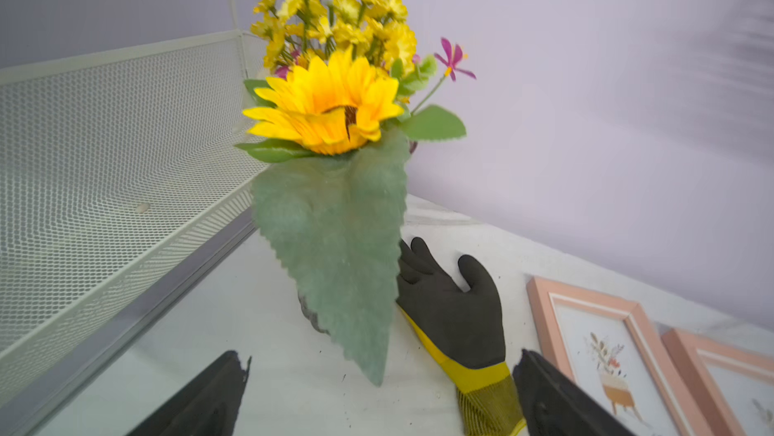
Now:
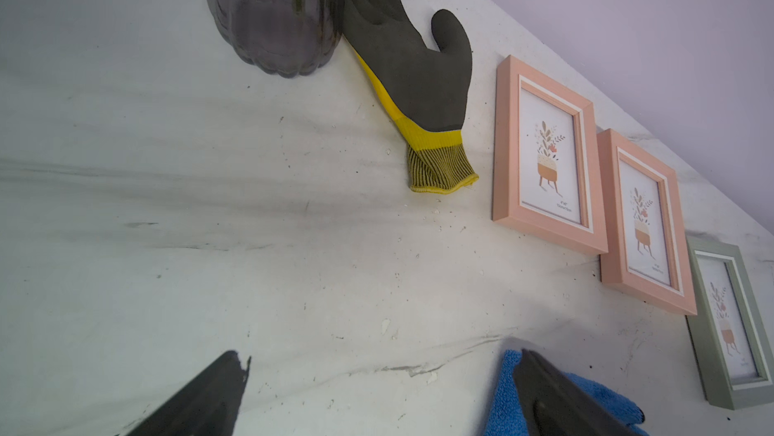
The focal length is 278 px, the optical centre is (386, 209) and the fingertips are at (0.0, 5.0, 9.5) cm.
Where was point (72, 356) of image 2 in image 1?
out of view
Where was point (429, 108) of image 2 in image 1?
[469, 345]
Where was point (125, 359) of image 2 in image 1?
out of view
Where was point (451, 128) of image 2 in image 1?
[495, 362]
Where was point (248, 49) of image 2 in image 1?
[319, 324]
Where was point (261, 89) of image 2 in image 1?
[328, 352]
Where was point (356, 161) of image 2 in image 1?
[409, 411]
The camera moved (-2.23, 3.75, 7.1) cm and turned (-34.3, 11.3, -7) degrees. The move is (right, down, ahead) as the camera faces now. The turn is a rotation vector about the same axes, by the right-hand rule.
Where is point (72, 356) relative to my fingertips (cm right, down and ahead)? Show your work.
Same point in image 1: out of view, so can't triangulate
Estimated depth ≈ 15.2 cm
Right of the camera ≈ -17.2 cm
Down from the camera ≈ 7.6 cm
From the fingertips = (right, down, depth) - fingertips = (-17.2, 7.6, 15.2) - (0.0, 5.0, 9.5) = (-17.2, 2.6, 5.7) cm
Is that point where the fingertips would close? no
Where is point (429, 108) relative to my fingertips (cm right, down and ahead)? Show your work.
Same point in image 1: (469, 345)
Lens distortion: small, but non-square pixels can throw off triangulation
Estimated depth ≈ 26.3 cm
Right of the camera ≈ 4.1 cm
Down from the camera ≈ -8.9 cm
From the fingertips = (right, down, depth) - fingertips = (4.1, -8.9, 26.3) - (0.0, 5.0, 9.5) = (4.1, -13.9, 16.8) cm
Is that point where the fingertips would close? no
